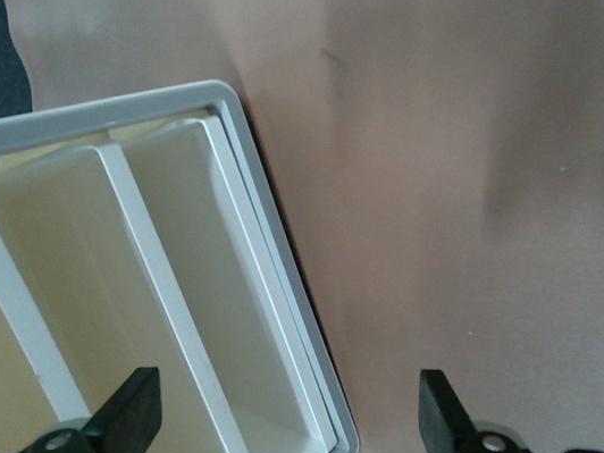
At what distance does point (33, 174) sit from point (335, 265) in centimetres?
17.4

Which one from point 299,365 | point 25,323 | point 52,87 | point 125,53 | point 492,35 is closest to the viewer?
point 492,35

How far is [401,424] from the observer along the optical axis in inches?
11.37

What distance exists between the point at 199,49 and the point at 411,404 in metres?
0.272

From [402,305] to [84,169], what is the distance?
0.189m

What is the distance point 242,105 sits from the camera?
289 millimetres

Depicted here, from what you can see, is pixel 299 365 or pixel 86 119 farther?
pixel 299 365

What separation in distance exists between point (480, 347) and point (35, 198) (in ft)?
0.796

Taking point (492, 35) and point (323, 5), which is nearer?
point (492, 35)

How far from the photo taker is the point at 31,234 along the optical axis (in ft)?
0.771

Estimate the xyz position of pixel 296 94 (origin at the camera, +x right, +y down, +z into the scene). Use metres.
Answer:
(-0.003, -0.075, 0.252)

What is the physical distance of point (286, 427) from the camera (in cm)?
35.5

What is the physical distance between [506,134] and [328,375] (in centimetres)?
21.1

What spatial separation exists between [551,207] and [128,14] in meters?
0.332

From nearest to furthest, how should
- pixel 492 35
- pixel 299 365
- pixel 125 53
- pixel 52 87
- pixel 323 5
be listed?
pixel 492 35, pixel 323 5, pixel 299 365, pixel 125 53, pixel 52 87

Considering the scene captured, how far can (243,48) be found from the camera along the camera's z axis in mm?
268

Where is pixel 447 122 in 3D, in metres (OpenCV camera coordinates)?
(0.065, -0.046, 0.193)

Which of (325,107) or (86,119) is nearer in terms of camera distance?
(86,119)

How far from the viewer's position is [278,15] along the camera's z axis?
24.0 centimetres

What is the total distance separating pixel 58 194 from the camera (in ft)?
0.771

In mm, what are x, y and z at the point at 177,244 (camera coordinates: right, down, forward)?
(-100, 15, 359)

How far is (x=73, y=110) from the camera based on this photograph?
215 mm

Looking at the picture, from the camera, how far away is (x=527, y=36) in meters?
0.159
